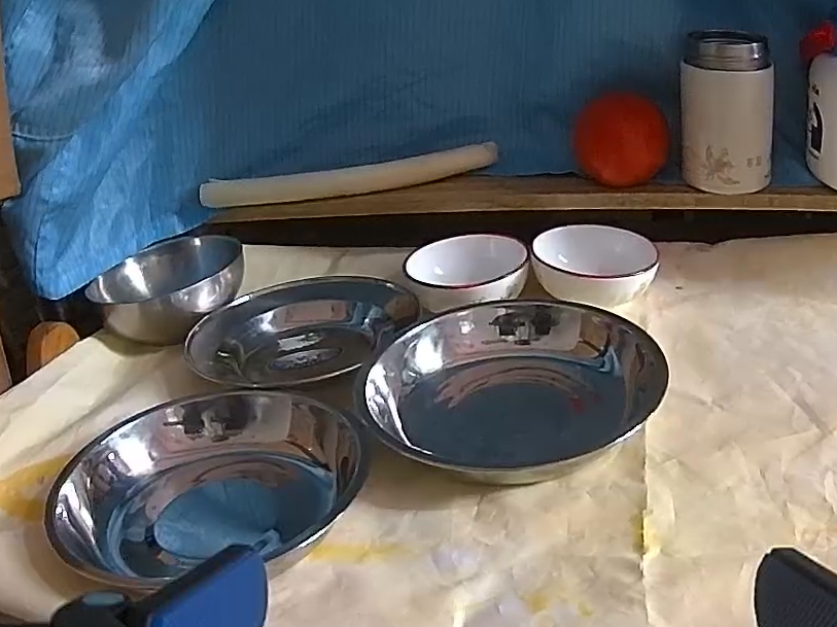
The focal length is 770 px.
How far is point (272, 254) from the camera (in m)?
0.598
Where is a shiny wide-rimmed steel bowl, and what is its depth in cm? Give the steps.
Pixel: (510, 390)
Opposite edges: (357, 392), (664, 392)
Apparent size = 664 - 357 = 307 px
Real size ≈ 16.2 cm
Distance = focal length · real size / apparent size = 770 · 16.2 / 307 = 40.6 cm
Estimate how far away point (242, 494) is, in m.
0.370
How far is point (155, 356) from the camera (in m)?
0.499
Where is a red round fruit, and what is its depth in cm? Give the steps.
Pixel: (618, 139)
Opposite edges: (572, 139), (669, 139)
Apparent size = 669 - 572 = 97 px
Real size ≈ 6.9 cm
Distance = focal length · real size / apparent size = 770 · 6.9 / 97 = 54.8 cm
